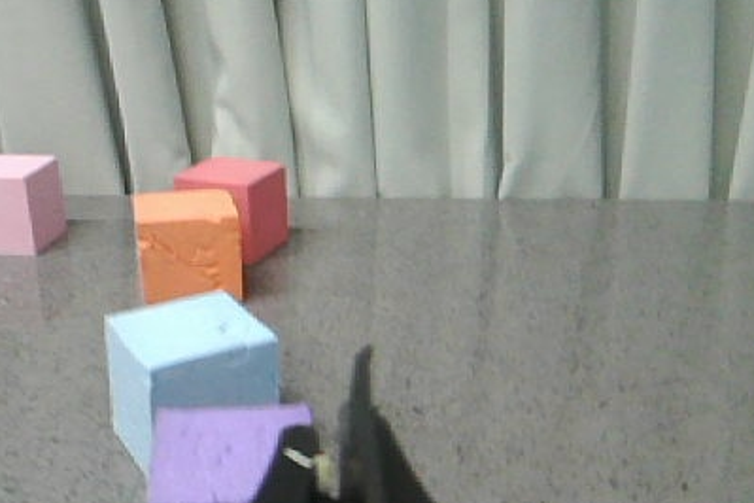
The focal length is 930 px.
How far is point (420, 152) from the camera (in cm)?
79.5
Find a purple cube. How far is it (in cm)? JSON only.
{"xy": [214, 452], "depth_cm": 32.7}
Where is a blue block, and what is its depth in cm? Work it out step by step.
Position in the image: (193, 352)
Edges: (113, 396), (278, 357)
Span in the image = sqrt((278 - 113)**2 + (396 - 357)**2) = 170 px
True span ~ 8.0 cm
Distance from the camera = focal length * true span / span in the image = 930 * 8.0 / 170 = 43.8 cm
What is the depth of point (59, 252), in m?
0.688
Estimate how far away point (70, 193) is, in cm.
82.8
